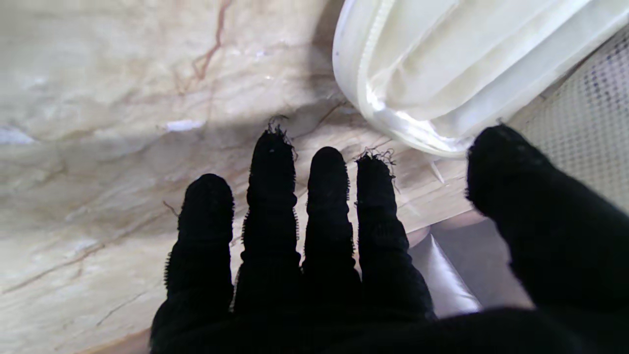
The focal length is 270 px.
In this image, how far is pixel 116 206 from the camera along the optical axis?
0.126 metres

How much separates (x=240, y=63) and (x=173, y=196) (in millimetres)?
82

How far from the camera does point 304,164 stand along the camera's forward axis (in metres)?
0.157

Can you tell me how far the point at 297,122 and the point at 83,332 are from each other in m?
0.322

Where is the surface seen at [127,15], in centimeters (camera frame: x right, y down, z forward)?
(-4.7, -4.1, 6.7)

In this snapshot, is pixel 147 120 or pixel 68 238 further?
pixel 68 238

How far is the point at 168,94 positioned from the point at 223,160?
0.043m

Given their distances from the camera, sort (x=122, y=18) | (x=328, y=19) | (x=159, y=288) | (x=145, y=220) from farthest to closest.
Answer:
(x=159, y=288)
(x=145, y=220)
(x=328, y=19)
(x=122, y=18)

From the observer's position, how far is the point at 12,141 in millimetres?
82

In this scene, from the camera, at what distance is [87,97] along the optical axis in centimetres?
8.0

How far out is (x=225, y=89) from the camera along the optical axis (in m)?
0.096

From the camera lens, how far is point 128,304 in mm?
248

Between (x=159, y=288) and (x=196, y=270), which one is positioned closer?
(x=196, y=270)

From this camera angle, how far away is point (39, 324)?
21.1cm

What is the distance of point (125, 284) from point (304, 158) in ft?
0.585

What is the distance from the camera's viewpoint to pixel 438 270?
0.462 metres

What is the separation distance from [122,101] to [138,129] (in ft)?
0.043

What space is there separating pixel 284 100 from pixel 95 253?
14.4 centimetres

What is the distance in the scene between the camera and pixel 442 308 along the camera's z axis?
0.421 metres

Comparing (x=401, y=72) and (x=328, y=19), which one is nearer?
(x=328, y=19)

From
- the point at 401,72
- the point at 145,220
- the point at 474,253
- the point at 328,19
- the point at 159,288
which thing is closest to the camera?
the point at 328,19

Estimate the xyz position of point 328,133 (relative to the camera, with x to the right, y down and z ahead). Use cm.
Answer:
(0.8, -2.2, 14.0)

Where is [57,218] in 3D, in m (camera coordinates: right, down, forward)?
(-0.115, 0.019, 0.118)
